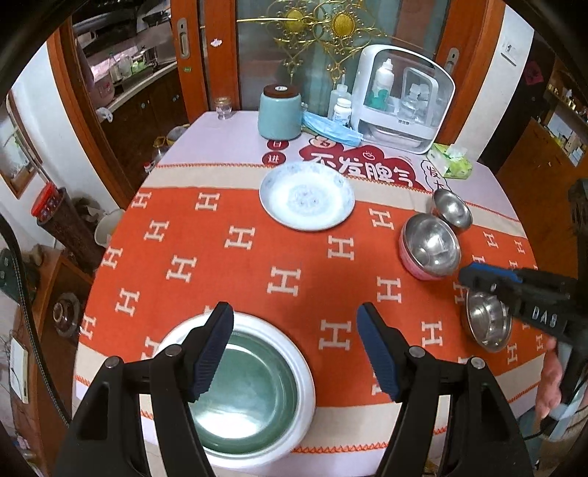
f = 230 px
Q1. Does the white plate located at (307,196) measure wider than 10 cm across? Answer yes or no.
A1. Yes

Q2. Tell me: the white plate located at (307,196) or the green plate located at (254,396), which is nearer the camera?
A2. green plate

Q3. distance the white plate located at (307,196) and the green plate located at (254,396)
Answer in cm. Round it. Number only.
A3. 36

